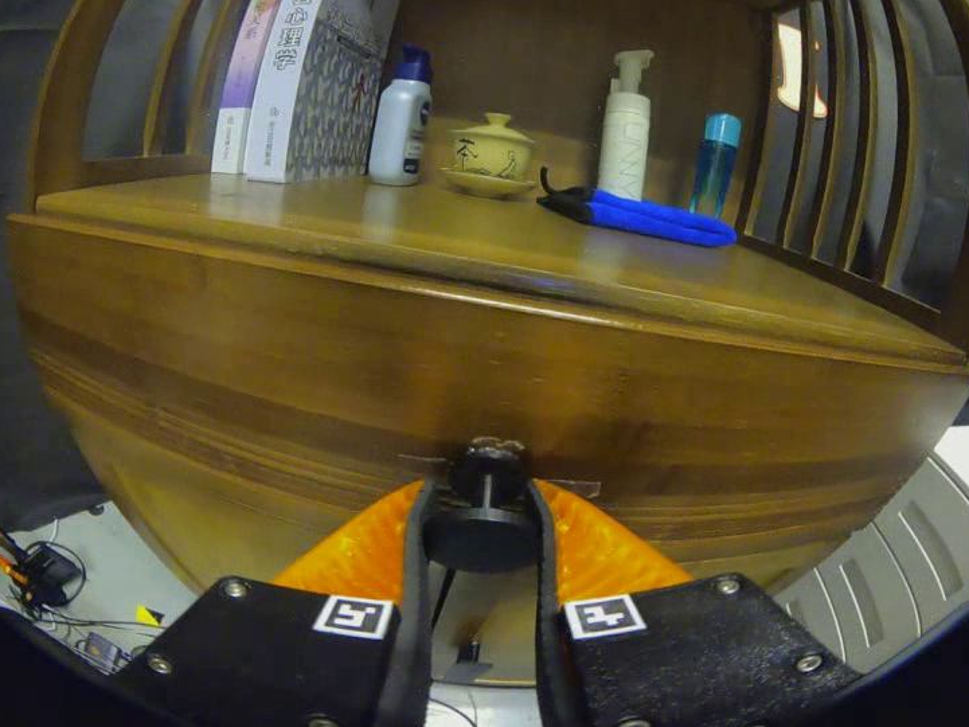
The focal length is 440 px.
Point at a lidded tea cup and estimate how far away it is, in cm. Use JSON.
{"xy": [492, 156], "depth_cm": 33.6}
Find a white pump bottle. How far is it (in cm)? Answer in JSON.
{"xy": [625, 129], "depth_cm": 35.6}
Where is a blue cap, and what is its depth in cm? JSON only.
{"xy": [414, 66], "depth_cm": 30.8}
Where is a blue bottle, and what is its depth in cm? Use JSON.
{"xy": [715, 163], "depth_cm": 35.2}
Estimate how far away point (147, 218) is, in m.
0.142
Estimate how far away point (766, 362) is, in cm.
13.3
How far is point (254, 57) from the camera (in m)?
0.267
